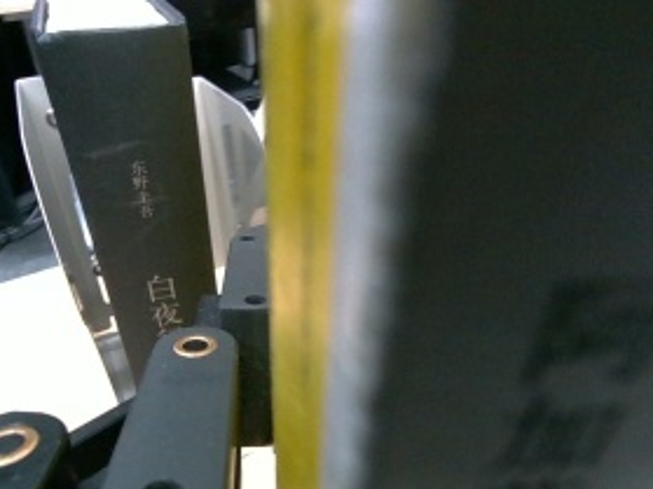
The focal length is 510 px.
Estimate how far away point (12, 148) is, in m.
1.609
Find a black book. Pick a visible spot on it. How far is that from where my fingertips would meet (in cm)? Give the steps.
Where the fingertips would meet: pixel (328, 290), depth ≈ 11.2 cm
Black book: pixel (113, 52), depth ≈ 13.5 cm
Ahead = object depth − fingertip depth = 13.5 − 11.2 = 2.3 cm
Right of the fingertips ≈ -5.5 cm
Down from the fingertips ≈ -6.3 cm
Straight-line distance = √(ahead² + right² + down²) = √(2.3² + (-5.5)² + (-6.3)²) = 8.7 cm
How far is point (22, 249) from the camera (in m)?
1.709
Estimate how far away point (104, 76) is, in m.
0.138
